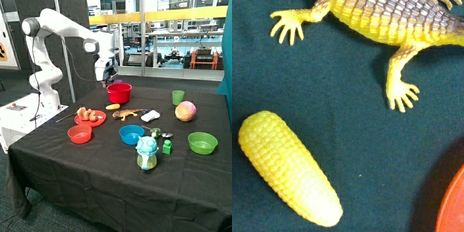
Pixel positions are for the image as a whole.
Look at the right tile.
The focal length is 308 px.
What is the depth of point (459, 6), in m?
0.226
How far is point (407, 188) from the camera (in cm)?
22.7
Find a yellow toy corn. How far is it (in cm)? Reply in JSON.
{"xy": [290, 167], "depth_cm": 19.9}
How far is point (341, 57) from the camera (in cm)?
22.7
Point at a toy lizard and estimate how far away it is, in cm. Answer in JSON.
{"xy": [386, 13], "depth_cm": 19.6}
